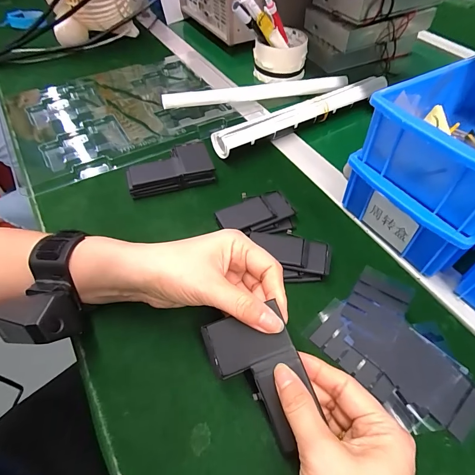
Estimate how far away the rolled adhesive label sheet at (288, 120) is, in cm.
44.3
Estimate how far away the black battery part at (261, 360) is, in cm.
21.8
